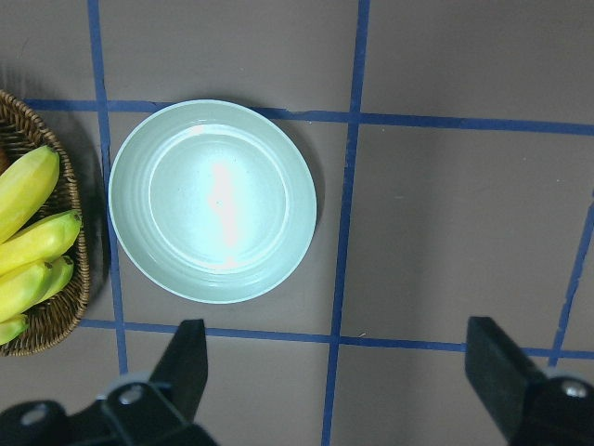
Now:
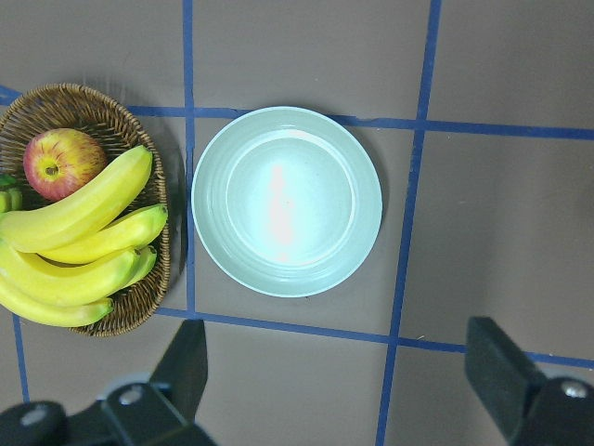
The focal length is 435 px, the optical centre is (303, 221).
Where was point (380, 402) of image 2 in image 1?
[324, 402]
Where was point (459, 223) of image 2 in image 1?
[397, 218]
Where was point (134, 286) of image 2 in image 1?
[52, 299]
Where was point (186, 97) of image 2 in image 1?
[96, 89]
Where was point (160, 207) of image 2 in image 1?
[71, 214]
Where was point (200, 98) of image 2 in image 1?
[112, 89]
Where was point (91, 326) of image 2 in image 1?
[6, 345]
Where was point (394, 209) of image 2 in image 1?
[331, 206]
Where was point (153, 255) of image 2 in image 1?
[69, 267]
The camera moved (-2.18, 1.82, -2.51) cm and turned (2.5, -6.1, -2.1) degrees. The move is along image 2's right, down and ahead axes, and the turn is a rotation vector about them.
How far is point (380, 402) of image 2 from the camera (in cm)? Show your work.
Match in image 1: (324, 402)
Lens distortion: small
With the camera's turn undone = (324, 402) rotated by (-2.5, 6.1, 2.1) degrees = (364, 428)
Parallax in y = 428 - 402 = 26 px
Pixels from centre = 428 - 221 = 207 px
Depth = (focal length * move down - pixels from centre * move ahead) / parallax = (435 * 1.82 - 207 * (-2.51)) / 26 = (791.7 - (-519.57)) / 26 = 1311.27 / 26 = 50.4 cm
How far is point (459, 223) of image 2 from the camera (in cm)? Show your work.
Match in image 1: (397, 218)
Lens distortion: small
With the camera's turn undone = (397, 218) rotated by (-2.5, 6.1, 2.1) degrees = (447, 242)
Parallax in y = 242 - 223 = 19 px
Pixels from centre = 242 - 221 = 21 px
Depth = (focal length * move down - pixels from centre * move ahead) / parallax = (435 * 1.82 - 21 * (-2.51)) / 19 = (791.7 - (-52.71)) / 19 = 844.41 / 19 = 44.4 cm
